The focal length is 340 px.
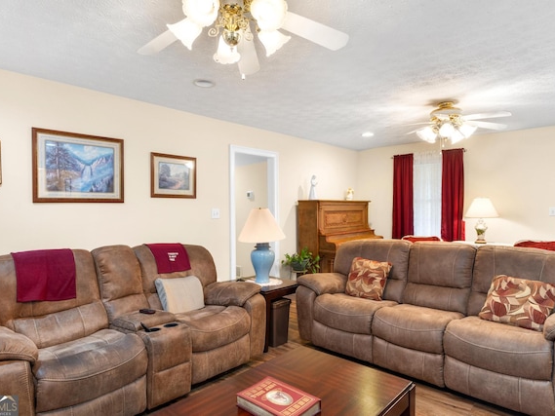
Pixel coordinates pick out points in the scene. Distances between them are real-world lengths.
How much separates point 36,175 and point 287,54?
2.28 m

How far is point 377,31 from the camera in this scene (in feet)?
7.08

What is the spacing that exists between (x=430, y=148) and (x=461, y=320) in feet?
13.1

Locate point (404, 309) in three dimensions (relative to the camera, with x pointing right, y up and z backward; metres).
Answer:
(1.05, -0.84, -2.86)

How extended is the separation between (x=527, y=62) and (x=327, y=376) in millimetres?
2695

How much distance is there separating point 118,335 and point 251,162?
449 cm

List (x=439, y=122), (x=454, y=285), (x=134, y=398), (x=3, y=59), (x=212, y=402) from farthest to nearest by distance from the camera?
(x=439, y=122)
(x=454, y=285)
(x=3, y=59)
(x=134, y=398)
(x=212, y=402)

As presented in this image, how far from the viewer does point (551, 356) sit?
6.90ft

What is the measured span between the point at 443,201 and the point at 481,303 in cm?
319

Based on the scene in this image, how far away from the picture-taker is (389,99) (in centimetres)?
354

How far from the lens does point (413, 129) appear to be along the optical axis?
4.95 m

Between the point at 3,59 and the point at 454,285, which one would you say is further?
the point at 454,285

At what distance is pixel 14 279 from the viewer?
7.40 feet

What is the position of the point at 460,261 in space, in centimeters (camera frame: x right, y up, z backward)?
(159, -47, -301)

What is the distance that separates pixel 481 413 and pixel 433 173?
13.9 ft

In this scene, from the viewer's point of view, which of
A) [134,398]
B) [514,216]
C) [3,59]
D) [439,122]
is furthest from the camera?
[514,216]

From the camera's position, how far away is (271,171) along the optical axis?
5105 millimetres

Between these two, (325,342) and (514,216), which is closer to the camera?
(325,342)

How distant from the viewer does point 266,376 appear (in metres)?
1.83

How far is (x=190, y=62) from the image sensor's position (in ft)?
8.44

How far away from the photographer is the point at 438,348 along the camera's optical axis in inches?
98.8

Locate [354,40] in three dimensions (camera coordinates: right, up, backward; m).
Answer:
(0.50, 1.10, -2.26)
